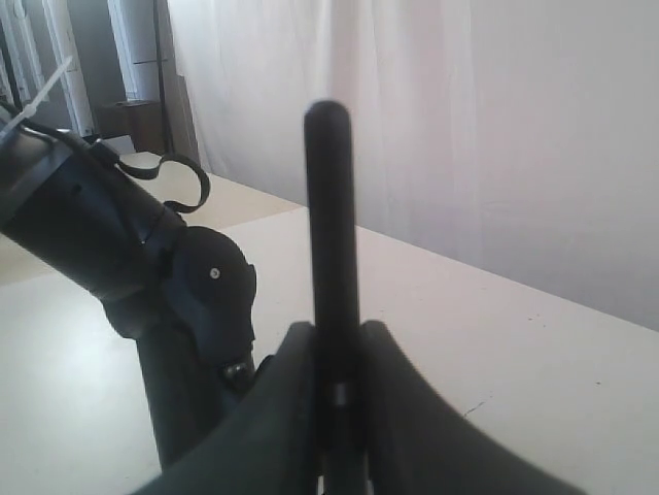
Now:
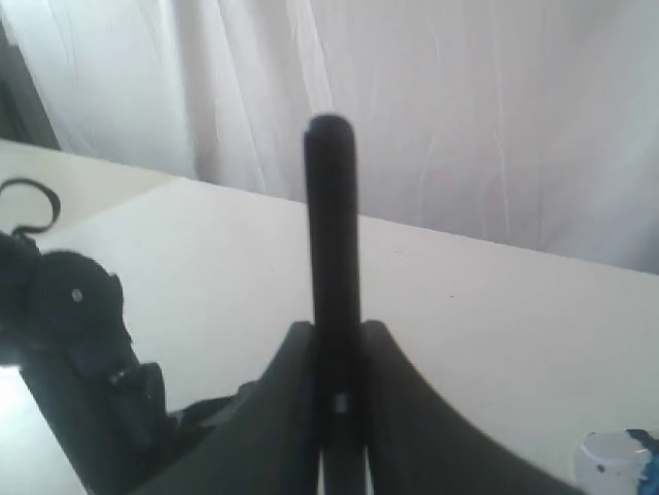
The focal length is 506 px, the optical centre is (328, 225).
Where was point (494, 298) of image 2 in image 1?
[653, 397]
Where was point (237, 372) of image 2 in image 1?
hidden
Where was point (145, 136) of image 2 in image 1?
[277, 165]
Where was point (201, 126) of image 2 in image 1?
hidden
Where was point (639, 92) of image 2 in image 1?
out of view
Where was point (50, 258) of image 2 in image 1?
[195, 231]
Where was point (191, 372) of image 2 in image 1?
hidden
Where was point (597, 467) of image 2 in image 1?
out of view
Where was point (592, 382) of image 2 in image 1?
out of view
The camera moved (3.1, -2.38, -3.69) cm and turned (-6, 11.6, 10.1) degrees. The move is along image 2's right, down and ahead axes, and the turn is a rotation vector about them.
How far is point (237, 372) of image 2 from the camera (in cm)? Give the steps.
In image 1: hidden, so can't triangulate
Estimated depth ~ 55.9 cm
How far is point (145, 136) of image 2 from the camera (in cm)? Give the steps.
In image 1: (277, 165)
Lens distortion: small
Corrected for the turn = (277, 165) rotated by (6, -11.6, -10.1) degrees = (153, 127)
Parallax in y = 127 - 136 = -9 px, too small to triangulate
Estimated depth ~ 147.1 cm
